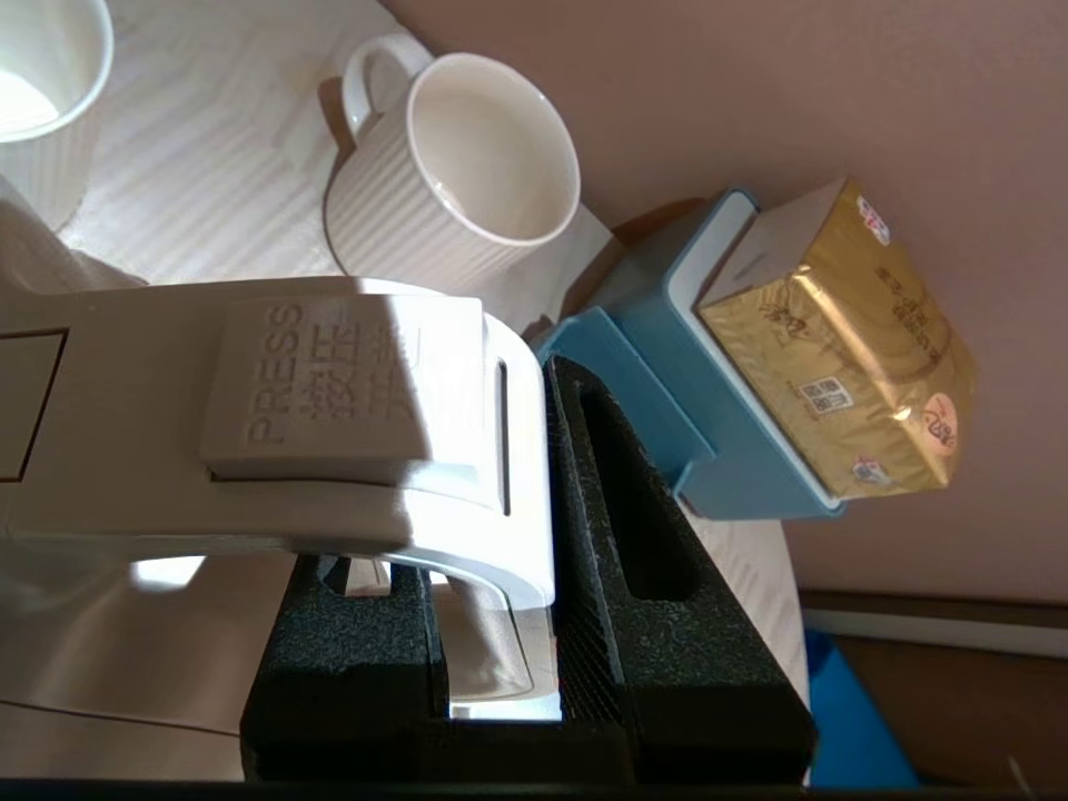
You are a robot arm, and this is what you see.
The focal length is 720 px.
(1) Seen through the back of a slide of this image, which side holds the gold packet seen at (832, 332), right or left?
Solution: Left.
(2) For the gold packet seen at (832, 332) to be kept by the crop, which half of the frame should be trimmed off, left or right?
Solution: Left.
